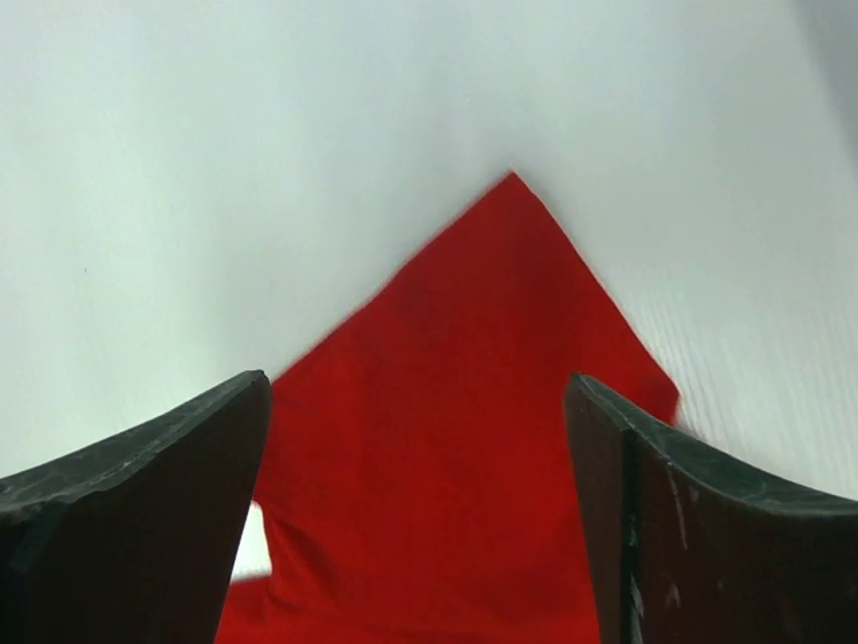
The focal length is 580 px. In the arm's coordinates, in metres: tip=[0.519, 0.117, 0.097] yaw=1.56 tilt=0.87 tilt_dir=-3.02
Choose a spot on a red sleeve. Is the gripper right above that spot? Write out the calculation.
Red sleeve: at (460, 349)
Spot straight below the gripper: (450, 362)
Gap right in the picture: about 0.004 m
Gap up in the picture: about 0.006 m
Picture right, in the arm's axes = (cos(yaw), sin(yaw)) = (cos(1.56), sin(1.56)) = (0.011, 1.000)
Picture up, in the arm's axes = (-sin(yaw), cos(yaw)) = (-1.000, 0.011)
Move = gap right * picture right + gap up * picture up = 0.004 * (0.011, 1.000) + 0.006 * (-1.000, 0.011) = (-0.006, 0.004) m
Goal = tip + move = (0.519, 0.117) + (-0.006, 0.004) = (0.513, 0.121) m
Length of the move = sqrt((-0.006)^2 + 0.004^2) = 0.007 m
Lined up (within 0.02 m)? 0.007 < 0.02, so yes
